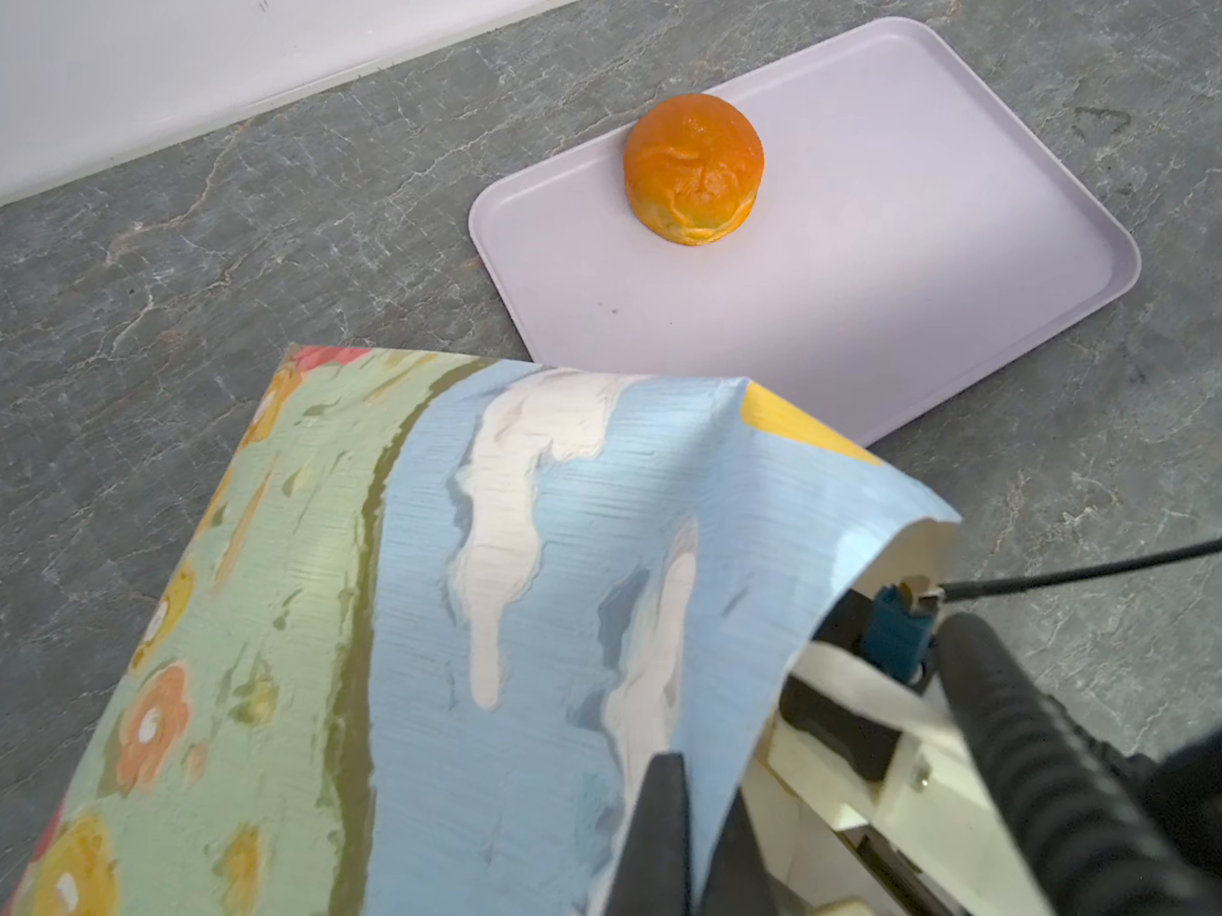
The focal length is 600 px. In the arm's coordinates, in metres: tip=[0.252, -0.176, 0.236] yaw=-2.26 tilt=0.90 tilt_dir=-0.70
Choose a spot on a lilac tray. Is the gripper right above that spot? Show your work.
Lilac tray: pixel (926, 247)
Going straight down, the gripper lands at: (663, 761)
Offset right in the picture ≈ 0.174 m
Offset up in the picture ≈ 0.287 m
Picture right, in the arm's axes = (cos(yaw), sin(yaw)) = (cos(-2.26), sin(-2.26)) = (-0.636, -0.772)
Picture up, in the arm's axes = (-sin(yaw), cos(yaw)) = (0.772, -0.636)
Move = offset right * picture right + offset up * picture up = 0.174 * (-0.636, -0.772) + 0.287 * (0.772, -0.636) = (0.111, -0.317) m
Target = tip + move = (0.252, -0.176) + (0.111, -0.317) = (0.363, -0.493) m
Distance to move = sqrt(0.111^2 + (-0.317)^2) = 0.336 m
Lined up (within 0.02 m)? 0.336 >= 0.02, so no
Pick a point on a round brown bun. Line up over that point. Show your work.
Round brown bun: pixel (694, 147)
Going straight down, the gripper lands at: (663, 761)
Offset right in the picture ≈ 0.017 m
Offset up in the picture ≈ 0.319 m
Picture right, in the arm's axes = (cos(yaw), sin(yaw)) = (cos(-2.26), sin(-2.26)) = (-0.636, -0.772)
Picture up, in the arm's axes = (-sin(yaw), cos(yaw)) = (0.772, -0.636)
Move = offset right * picture right + offset up * picture up = 0.017 * (-0.636, -0.772) + 0.319 * (0.772, -0.636) = (0.235, -0.216) m
Target = tip + move = (0.252, -0.176) + (0.235, -0.216) = (0.487, -0.392) m
Distance to move = sqrt(0.235^2 + (-0.216)^2) = 0.319 m
Lined up to begin with (within 0.02 m)? 0.319 >= 0.02, so no
